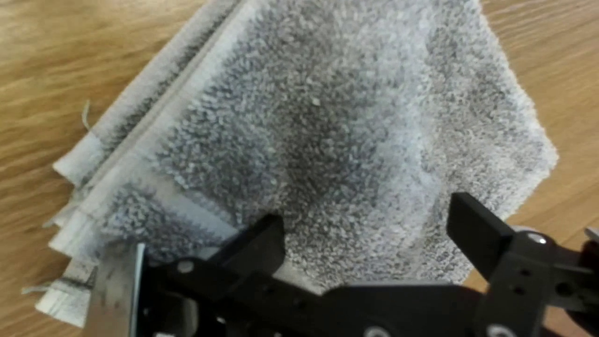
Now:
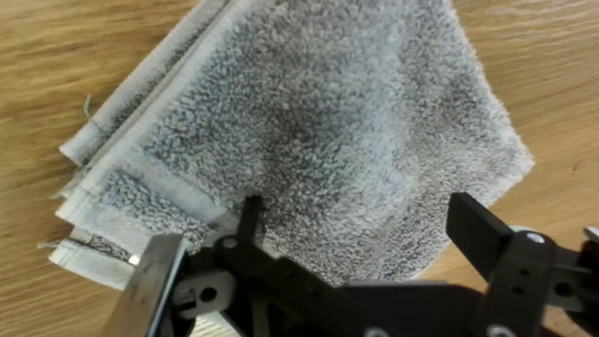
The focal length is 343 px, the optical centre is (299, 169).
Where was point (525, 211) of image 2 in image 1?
[575, 156]
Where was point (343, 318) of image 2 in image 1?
on the gripper
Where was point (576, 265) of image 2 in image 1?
on the gripper
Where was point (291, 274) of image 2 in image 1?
on the gripper
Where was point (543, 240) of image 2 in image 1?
on the gripper
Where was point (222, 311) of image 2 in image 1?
on the gripper
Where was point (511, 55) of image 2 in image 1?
out of view
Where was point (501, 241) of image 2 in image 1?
on the gripper
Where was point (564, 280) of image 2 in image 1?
on the gripper
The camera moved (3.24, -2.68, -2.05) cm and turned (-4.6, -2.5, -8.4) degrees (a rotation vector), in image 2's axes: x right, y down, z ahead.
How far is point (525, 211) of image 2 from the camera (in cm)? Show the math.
Match in image 1: (575, 156)
Lens distortion: small
Corrected for the turn = (575, 156) rotated by (4.6, 2.5, 8.4) degrees = (602, 171)
Parallax in x = 602 − 525 = 77 px
Pixels from centre = 602 − 299 = 303 px
Depth = (focal length × move right − pixels from centre × move ahead) / parallax = (343 × 3.24 − 303 × (-2.05)) / 77 = (1111.32 − (-621.15)) / 77 = 1732.47 / 77 = 22.5 cm
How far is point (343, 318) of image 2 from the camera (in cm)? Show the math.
Match in image 1: it moves with the camera, so can't triangulate
Estimated depth ≈ 7.3 cm
